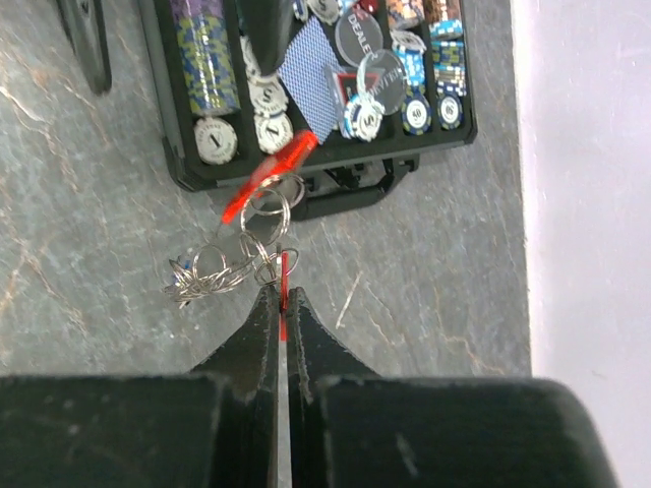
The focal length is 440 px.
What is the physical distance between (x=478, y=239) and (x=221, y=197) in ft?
1.179

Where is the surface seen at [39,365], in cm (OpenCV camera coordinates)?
(-23.1, 9.8, 33.4)

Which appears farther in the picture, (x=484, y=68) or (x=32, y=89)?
(x=484, y=68)

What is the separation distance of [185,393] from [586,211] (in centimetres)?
67.3

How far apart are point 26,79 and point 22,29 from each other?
36mm

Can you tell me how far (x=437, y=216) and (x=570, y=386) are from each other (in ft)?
1.147

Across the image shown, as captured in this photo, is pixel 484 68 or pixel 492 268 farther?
pixel 492 268

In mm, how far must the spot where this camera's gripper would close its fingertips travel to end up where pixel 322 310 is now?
332

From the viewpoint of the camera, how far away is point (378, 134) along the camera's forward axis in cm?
43.7

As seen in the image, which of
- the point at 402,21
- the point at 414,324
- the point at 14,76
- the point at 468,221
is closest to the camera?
the point at 14,76

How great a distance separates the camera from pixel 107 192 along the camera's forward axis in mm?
351

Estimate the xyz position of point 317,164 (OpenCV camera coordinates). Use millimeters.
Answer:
(-7, -70, 388)

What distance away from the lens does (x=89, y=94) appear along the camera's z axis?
0.337 meters

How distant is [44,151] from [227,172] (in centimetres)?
14.3

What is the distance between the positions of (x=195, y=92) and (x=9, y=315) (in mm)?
225

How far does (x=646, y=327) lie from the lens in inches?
22.59

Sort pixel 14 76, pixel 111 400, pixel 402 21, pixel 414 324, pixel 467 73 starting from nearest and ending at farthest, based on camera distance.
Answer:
pixel 111 400 < pixel 14 76 < pixel 402 21 < pixel 467 73 < pixel 414 324

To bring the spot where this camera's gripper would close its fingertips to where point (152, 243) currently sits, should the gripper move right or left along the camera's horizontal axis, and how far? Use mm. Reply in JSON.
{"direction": "left", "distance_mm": 138}

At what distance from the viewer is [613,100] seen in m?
0.551

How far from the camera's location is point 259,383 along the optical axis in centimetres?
7.2

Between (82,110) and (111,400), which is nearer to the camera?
(111,400)

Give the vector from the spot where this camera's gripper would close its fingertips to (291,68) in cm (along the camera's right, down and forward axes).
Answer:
(-1.4, -15.8, 20.3)

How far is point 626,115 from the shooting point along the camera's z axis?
544mm

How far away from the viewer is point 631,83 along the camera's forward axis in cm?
53.3

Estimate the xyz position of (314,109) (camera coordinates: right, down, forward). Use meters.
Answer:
(-0.010, -0.117, 0.382)

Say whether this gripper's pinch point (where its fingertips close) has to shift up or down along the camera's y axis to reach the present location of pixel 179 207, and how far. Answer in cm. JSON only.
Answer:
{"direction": "up", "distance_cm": 5.0}

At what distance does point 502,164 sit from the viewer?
613 millimetres
